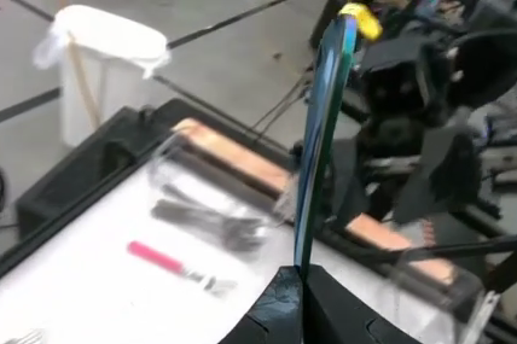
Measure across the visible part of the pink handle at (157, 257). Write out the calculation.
True size ≈ 10.0 cm
Opposite edges: (128, 244), (183, 270)
Size in the image = √((183 - 128)² + (270 - 244)²) = 61 px
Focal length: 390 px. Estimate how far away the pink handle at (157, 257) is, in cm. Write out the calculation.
Depth = focal length · true size / size in the image = 390 · 10.0 / 61 = 63.9 cm
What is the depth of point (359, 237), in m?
0.872
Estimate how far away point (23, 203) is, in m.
0.966
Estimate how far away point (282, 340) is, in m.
0.065
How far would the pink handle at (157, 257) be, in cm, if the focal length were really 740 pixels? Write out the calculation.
Depth = focal length · true size / size in the image = 740 · 10.0 / 61 = 121.3 cm
